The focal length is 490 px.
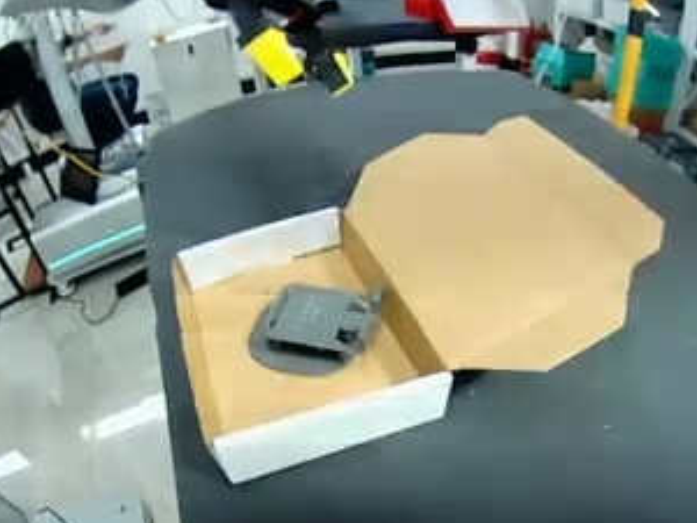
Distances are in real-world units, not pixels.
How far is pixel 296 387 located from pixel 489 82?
74.3 centimetres

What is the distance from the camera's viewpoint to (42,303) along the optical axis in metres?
1.705

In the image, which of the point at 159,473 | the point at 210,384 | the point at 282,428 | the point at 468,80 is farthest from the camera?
the point at 159,473

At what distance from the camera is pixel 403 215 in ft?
1.279

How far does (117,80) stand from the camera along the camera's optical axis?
217.9 cm

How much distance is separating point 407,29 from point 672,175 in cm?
100.1

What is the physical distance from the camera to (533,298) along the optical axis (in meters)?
0.304

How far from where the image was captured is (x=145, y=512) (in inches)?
35.57

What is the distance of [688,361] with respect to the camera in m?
0.323

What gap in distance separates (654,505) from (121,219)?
1747mm

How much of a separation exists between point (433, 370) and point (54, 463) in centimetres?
128.5

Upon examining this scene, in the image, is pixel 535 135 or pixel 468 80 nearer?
pixel 535 135

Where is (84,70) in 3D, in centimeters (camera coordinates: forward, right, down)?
(174.5, -106.3, -88.8)

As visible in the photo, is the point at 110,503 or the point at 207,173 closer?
the point at 207,173

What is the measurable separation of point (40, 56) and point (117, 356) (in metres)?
1.201

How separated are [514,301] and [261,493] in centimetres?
20.2

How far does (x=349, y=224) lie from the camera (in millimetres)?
411

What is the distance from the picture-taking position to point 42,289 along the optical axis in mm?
1737

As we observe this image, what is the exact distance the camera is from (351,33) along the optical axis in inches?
52.63

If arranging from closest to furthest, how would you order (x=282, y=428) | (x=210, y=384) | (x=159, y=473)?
(x=282, y=428), (x=210, y=384), (x=159, y=473)

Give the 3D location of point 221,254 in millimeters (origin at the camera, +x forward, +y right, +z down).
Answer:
(403, -105, -9)

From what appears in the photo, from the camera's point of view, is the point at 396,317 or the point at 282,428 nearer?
the point at 282,428

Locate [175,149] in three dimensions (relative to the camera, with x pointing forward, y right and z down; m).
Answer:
(0.685, -0.249, -0.178)
